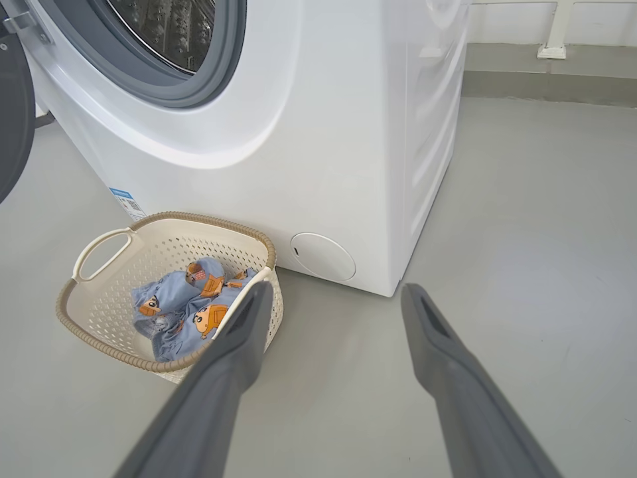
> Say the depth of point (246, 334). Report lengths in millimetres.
84 millimetres
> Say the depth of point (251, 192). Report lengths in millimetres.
469 millimetres
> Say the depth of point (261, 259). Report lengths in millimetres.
518 millimetres
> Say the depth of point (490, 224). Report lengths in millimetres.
606 millimetres
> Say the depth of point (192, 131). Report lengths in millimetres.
471 millimetres
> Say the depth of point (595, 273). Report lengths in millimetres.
490 millimetres
